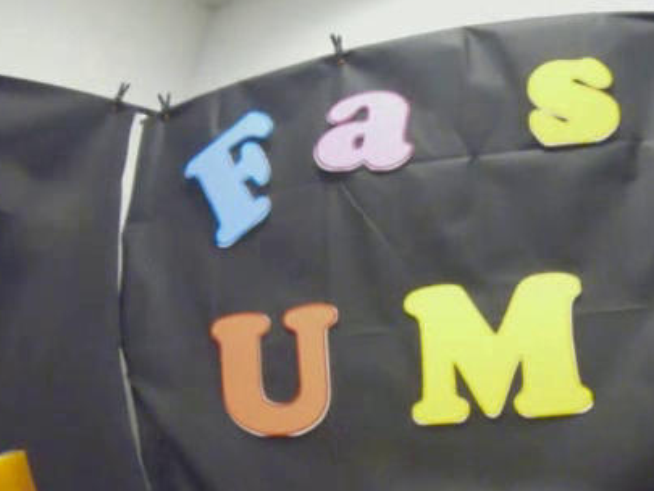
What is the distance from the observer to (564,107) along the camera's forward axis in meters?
1.077

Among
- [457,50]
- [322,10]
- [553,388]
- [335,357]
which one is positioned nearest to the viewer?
[553,388]

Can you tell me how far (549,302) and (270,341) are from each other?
0.621m

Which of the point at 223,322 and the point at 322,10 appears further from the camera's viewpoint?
the point at 322,10

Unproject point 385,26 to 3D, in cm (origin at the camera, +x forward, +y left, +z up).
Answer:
(146.4, -10.6, 76.1)

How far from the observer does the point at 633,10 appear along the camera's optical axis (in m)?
1.105

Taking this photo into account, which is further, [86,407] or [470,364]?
[86,407]

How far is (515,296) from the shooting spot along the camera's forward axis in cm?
98.3

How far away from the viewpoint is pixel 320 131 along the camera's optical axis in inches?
52.82

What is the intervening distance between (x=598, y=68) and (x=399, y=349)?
0.883 m

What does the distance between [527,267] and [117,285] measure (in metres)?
1.040

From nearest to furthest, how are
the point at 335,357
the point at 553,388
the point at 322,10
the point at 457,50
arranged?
the point at 553,388 < the point at 335,357 < the point at 457,50 < the point at 322,10

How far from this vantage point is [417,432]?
0.964m

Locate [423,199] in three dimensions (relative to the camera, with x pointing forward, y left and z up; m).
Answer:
(1.144, -0.209, 0.116)

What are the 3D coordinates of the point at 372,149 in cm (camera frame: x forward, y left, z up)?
(124.8, -9.5, 26.3)

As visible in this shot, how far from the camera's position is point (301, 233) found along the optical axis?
124.3cm

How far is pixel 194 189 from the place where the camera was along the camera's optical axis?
4.504 ft

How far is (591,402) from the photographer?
83.4cm

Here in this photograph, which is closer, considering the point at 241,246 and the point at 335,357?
the point at 335,357

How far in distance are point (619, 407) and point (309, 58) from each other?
1388mm

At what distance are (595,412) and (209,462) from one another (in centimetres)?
86.9

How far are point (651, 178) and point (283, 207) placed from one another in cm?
84.6

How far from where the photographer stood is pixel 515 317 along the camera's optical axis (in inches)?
38.11
